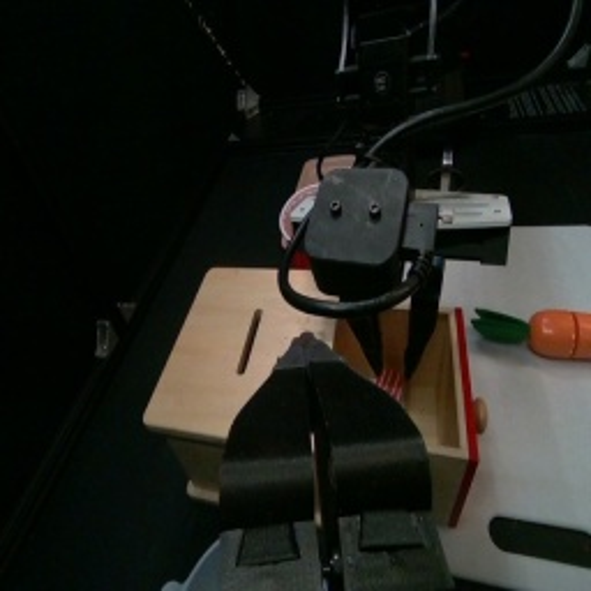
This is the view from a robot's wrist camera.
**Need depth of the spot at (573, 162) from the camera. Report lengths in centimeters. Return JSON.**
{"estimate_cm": 52.7}

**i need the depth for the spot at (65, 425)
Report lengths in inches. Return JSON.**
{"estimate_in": 16.7}

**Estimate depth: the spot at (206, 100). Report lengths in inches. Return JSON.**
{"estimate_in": 30.1}

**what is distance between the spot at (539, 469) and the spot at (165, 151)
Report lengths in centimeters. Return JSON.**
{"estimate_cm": 62.0}

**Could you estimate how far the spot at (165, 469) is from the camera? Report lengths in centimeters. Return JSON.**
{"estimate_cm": 37.6}

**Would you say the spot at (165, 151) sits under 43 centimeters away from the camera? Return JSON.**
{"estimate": false}

